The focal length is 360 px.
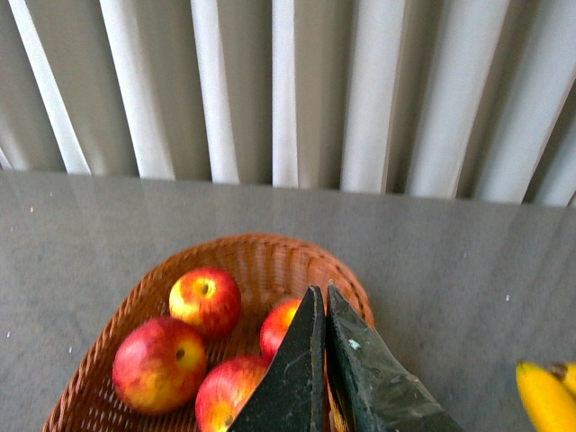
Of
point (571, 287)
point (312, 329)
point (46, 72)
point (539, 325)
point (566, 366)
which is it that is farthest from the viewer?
point (46, 72)

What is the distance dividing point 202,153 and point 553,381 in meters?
0.624

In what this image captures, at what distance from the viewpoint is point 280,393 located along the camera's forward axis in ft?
0.201

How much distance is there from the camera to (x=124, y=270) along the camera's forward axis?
0.484 metres

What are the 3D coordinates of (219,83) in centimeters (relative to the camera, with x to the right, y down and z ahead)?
(-10.8, -21.8, 56.9)

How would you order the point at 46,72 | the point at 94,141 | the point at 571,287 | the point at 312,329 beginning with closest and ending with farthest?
the point at 312,329
the point at 571,287
the point at 46,72
the point at 94,141

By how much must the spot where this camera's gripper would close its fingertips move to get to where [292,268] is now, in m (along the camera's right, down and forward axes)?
(-0.003, 0.035, 0.317)

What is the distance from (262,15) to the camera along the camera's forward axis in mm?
549

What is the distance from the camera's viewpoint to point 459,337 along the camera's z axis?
0.396 metres

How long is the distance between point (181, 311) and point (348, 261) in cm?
25.7

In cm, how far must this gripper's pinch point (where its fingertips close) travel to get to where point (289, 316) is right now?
20.9

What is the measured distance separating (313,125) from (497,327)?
1.298 feet

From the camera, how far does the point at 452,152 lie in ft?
1.985

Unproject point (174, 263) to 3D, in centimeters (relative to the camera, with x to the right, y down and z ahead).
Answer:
(-12.4, 4.7, 39.2)

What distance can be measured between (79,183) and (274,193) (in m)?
0.392

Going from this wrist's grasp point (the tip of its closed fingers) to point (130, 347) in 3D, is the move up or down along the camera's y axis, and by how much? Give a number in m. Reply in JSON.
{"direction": "down", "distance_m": 0.077}

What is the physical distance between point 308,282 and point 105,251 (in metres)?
0.310

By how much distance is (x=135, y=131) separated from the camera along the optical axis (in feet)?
2.127

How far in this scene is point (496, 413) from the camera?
0.324m

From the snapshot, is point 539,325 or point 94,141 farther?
point 94,141

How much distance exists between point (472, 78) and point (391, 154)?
0.169m

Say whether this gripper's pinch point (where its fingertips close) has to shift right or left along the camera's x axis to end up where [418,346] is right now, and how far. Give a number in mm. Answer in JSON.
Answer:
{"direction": "right", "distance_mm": 132}

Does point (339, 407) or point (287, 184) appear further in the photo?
point (287, 184)

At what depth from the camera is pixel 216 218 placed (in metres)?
0.600

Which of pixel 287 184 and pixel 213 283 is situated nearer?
pixel 213 283

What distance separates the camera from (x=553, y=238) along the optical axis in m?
0.565

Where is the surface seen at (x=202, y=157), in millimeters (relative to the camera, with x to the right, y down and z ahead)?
(-169, -124, 712)
